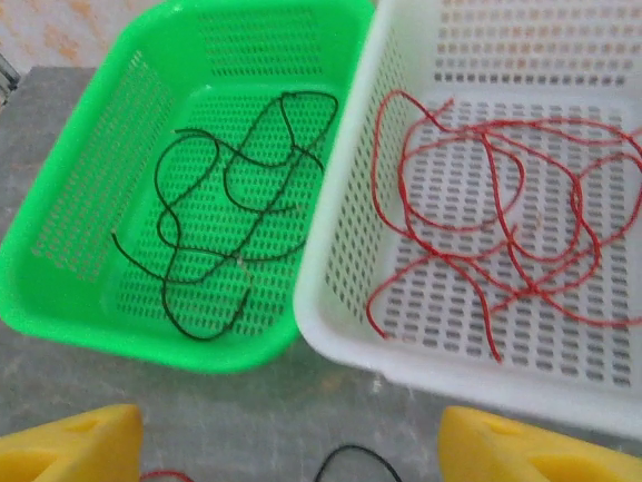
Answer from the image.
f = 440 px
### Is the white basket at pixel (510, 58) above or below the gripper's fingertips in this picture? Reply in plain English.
In the picture, the white basket at pixel (510, 58) is above the gripper's fingertips.

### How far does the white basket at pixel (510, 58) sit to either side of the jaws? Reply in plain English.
The arm's lateral step to align the jaws with the white basket is 20.3 cm to the right.

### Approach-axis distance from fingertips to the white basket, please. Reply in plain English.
The remaining forward travel before the fingers are even with the white basket is 37.3 cm.

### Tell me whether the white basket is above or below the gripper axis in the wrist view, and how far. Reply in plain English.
From the hand camera's perspective, the white basket is offset from the gripper centerline by 6.9 cm up.

